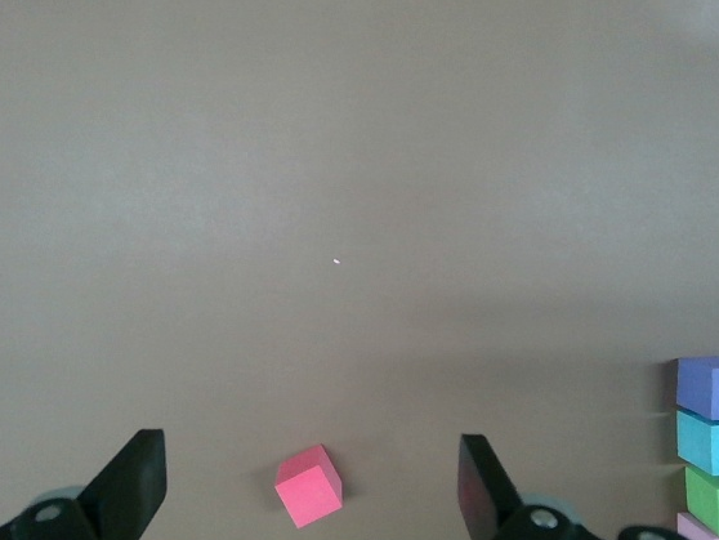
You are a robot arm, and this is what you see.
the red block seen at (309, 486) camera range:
58 cm
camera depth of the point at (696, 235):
65 cm
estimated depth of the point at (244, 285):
63 cm
